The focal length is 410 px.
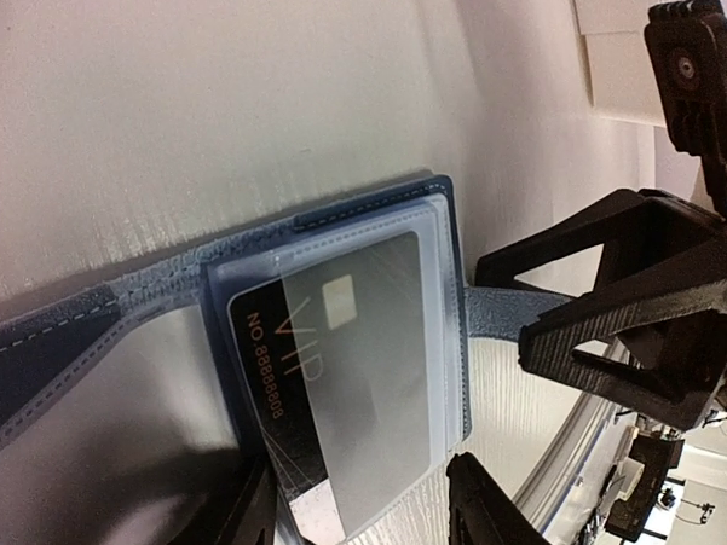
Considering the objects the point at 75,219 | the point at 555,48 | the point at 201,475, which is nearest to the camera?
the point at 75,219

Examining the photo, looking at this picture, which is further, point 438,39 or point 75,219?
point 438,39

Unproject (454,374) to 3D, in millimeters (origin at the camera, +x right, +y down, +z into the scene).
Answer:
(31, 35, 138)

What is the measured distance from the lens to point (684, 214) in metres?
0.117

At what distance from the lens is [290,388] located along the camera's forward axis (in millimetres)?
91

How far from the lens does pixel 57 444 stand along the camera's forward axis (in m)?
0.062

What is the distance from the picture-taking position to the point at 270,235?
8.9 cm

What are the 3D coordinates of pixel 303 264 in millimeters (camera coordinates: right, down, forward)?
(-13, -2, 89)

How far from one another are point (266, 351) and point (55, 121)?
0.206 feet

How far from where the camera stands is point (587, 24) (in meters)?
0.215

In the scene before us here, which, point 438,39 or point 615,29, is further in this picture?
point 615,29

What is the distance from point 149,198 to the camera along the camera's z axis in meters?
0.071

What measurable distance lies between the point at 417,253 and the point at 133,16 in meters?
0.089

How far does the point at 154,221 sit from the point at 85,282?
1.8cm

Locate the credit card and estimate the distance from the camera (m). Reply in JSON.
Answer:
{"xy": [348, 367], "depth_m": 0.102}

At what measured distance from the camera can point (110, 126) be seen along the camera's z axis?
6.3cm

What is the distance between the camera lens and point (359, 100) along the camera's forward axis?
4.04 inches
